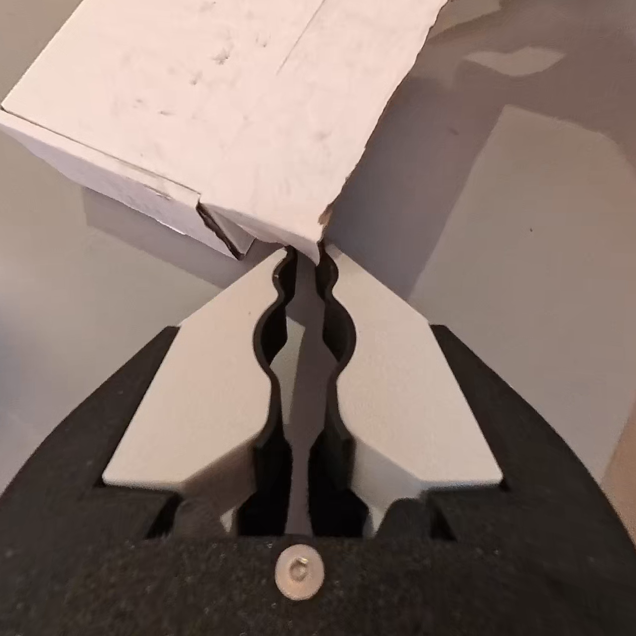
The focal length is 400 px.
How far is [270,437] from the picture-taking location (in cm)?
7.3

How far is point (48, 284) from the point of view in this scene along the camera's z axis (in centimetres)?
19.6

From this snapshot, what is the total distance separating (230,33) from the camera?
5.71 inches

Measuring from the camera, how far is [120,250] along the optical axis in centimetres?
19.5

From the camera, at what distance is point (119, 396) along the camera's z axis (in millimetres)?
78

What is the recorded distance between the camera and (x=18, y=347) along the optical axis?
19.0cm

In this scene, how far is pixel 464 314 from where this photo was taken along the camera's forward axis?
0.558 ft

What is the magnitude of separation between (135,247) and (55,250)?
4.4cm

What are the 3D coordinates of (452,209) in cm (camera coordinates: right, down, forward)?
(6.0, -5.0, 18.1)

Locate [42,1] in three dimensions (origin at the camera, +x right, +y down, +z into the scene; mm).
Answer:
(-180, -206, 242)

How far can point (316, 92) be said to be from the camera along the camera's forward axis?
127 millimetres

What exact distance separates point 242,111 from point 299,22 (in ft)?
0.136

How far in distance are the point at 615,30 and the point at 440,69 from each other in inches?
3.28

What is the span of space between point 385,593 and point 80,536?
0.042 meters
